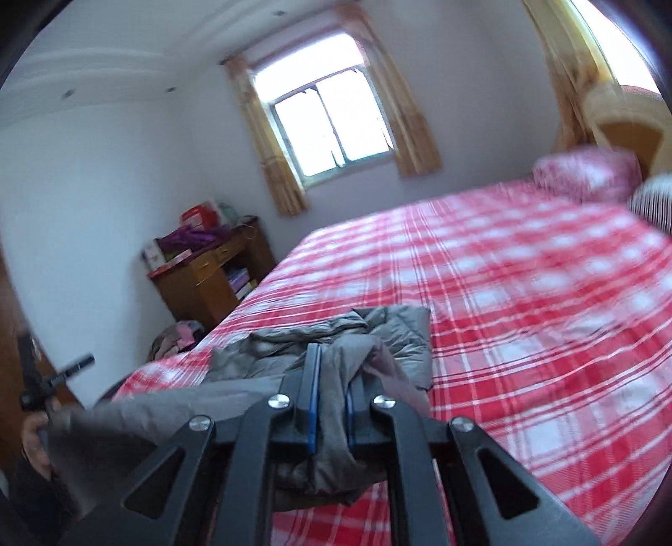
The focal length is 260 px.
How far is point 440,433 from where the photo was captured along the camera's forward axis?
0.216 ft

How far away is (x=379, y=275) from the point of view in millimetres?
692

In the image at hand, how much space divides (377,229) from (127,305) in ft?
6.26

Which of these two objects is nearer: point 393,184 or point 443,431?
point 443,431

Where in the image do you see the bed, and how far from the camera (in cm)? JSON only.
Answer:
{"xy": [524, 294], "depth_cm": 38.7}

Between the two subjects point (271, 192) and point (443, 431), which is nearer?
point (443, 431)

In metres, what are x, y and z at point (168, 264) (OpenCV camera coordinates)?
(-1.225, -0.176, 1.725)

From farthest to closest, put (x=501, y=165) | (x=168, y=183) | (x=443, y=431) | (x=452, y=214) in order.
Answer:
(x=168, y=183), (x=501, y=165), (x=452, y=214), (x=443, y=431)

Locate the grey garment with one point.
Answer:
[390, 336]

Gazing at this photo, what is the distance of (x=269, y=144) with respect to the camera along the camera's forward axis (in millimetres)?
2137

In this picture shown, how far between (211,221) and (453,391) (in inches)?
100.42

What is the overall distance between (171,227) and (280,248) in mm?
1195

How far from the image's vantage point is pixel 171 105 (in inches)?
82.52

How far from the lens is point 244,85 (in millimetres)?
1876

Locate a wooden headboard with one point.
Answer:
[621,125]

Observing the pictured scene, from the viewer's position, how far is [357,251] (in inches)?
37.11

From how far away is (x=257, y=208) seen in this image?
2581 millimetres

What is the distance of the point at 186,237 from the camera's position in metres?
1.84

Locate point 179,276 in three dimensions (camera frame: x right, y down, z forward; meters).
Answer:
(-1.170, -0.080, 1.814)

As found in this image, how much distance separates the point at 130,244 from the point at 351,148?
2.15m
